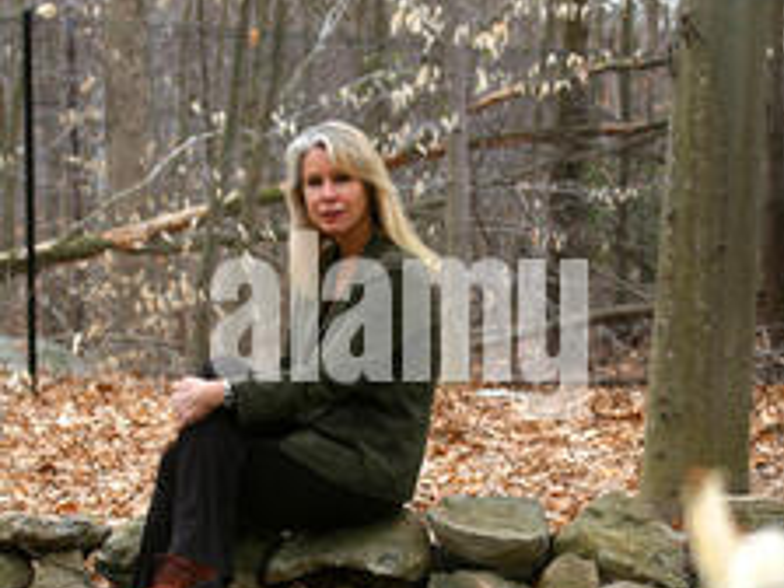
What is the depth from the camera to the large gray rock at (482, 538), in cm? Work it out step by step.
Edges: (429, 530), (551, 540)
True size across the line of sight ≈ 32.7 cm
Size in the image = √((551 - 429)² + (540 - 530)²) = 122 px
Focal length ≈ 1420 px
Depth = focal length · true size / size in the image = 1420 · 32.7 / 122 = 380.6 cm
